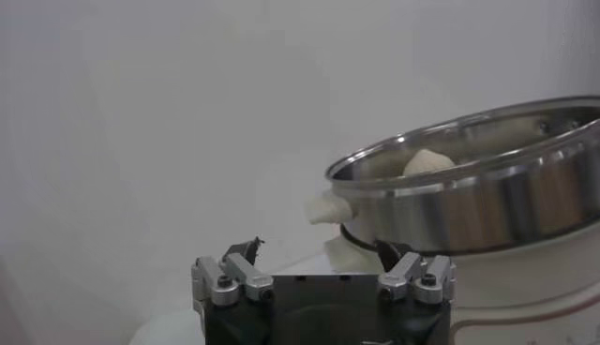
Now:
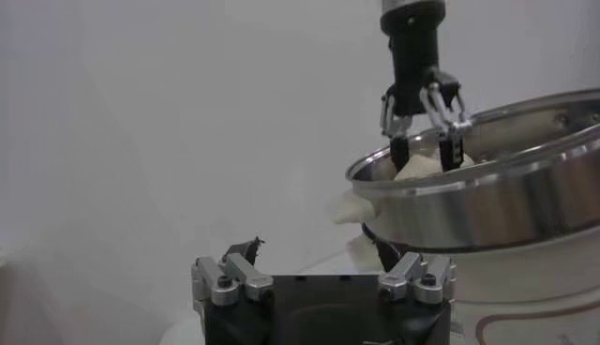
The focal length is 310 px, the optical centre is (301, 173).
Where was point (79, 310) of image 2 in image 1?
[46, 307]
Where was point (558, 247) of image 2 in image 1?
[532, 253]
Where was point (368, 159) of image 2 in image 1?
[350, 159]
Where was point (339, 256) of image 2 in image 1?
[316, 256]
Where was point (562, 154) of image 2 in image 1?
[539, 159]
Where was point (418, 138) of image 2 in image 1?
[401, 139]
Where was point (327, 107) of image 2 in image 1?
[313, 105]
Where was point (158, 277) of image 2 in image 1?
[133, 273]
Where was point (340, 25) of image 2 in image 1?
[328, 23]
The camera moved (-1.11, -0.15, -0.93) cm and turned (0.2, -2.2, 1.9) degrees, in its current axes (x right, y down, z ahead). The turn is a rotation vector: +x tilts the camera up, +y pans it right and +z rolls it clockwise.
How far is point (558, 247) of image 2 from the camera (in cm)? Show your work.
Match in image 1: (532, 253)
Lens distortion: small
With the camera's turn undone = (532, 253) rotated by (-0.2, 2.2, -1.9) degrees = (554, 248)
Shift in x = 554 − 558 = -4 px, too small to triangulate
Depth ≈ 25.1 cm
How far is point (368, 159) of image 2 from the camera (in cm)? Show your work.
Match in image 1: (350, 159)
Lens distortion: small
With the camera's turn undone = (350, 159) rotated by (-0.2, 2.2, -1.9) degrees = (362, 158)
Shift in x = 362 − 368 = -6 px, too small to triangulate
Depth ≈ 45.7 cm
